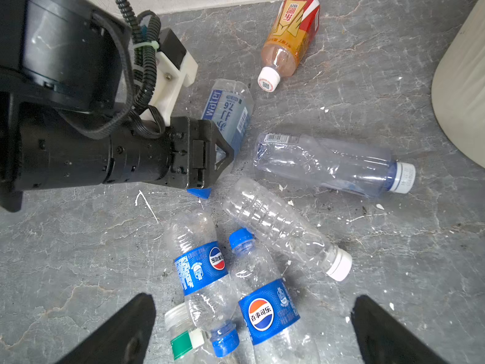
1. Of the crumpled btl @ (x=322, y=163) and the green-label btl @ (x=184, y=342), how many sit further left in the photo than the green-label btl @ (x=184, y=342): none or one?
none
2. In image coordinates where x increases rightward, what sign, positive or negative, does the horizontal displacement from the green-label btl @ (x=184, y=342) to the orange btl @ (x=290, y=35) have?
positive
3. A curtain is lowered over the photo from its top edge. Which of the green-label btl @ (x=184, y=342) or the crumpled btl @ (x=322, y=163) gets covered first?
the crumpled btl
